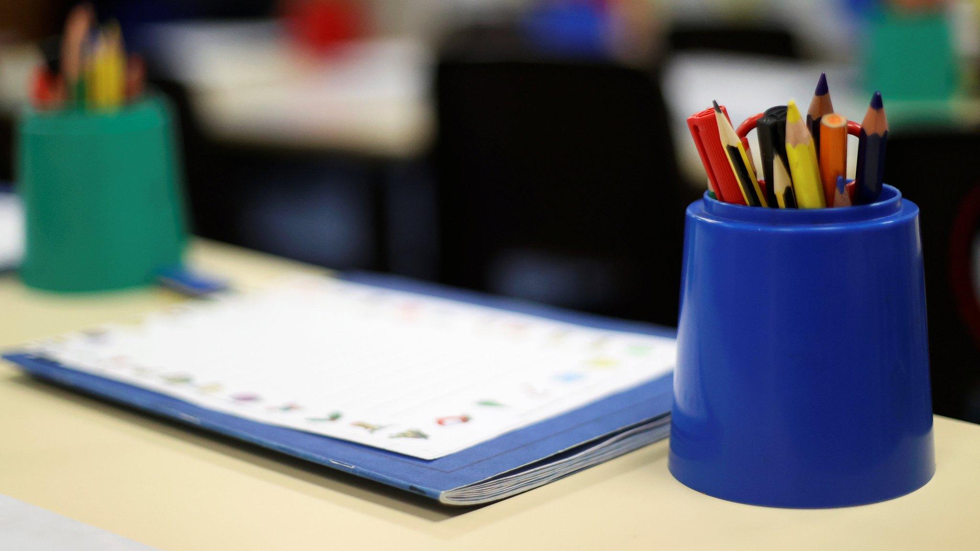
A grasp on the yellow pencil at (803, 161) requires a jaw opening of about 1cm.
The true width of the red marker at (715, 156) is 1cm.
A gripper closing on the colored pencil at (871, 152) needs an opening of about 1cm.
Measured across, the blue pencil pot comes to 9cm.
